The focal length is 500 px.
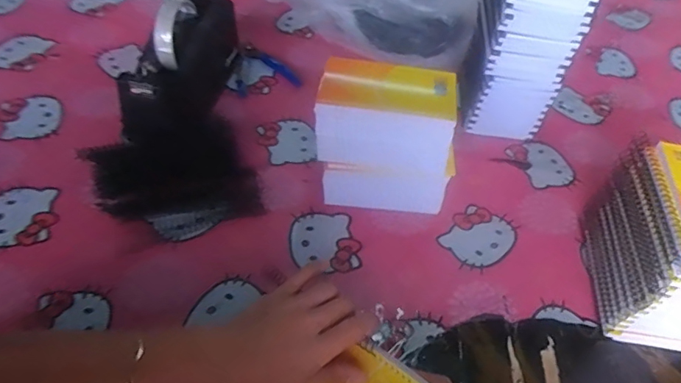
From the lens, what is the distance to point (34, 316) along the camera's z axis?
0.470 meters

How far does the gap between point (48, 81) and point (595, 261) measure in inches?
28.36

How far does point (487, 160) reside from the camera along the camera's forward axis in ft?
2.058

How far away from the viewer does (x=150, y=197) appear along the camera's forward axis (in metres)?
0.558

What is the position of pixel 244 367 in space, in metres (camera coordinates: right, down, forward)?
(-0.076, 0.141, 0.395)

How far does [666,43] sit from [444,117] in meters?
0.636

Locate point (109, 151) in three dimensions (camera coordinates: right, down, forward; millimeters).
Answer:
(-261, -45, 578)

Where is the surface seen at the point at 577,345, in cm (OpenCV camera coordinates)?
(23.1, 15.1, 47.2)

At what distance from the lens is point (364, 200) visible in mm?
551

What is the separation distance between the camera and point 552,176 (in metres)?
0.622

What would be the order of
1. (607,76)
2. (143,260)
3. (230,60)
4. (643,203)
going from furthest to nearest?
(607,76) → (230,60) → (143,260) → (643,203)

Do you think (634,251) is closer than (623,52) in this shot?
Yes

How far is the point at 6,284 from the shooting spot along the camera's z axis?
492 millimetres

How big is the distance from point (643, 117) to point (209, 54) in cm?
61.2

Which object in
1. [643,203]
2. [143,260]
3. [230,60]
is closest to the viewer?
[643,203]

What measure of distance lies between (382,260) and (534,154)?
0.884 feet

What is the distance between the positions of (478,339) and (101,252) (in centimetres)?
38.5

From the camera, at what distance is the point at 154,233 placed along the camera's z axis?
53.2cm

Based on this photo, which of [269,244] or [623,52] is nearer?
[269,244]

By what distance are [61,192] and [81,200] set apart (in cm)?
2.6

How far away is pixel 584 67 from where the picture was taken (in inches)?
30.49

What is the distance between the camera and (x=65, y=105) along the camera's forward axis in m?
0.658

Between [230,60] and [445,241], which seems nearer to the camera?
[445,241]
